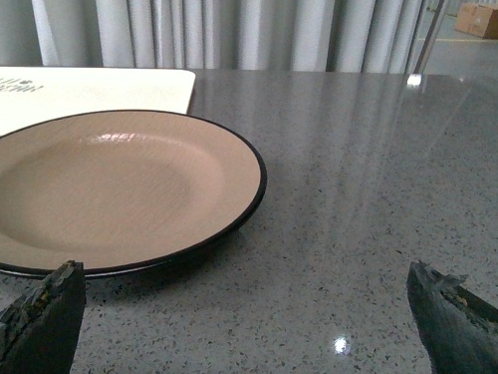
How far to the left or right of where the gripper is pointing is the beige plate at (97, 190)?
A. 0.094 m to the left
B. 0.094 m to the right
A
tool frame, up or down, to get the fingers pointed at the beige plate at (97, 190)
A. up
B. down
B
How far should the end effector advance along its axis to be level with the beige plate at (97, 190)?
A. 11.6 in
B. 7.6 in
B
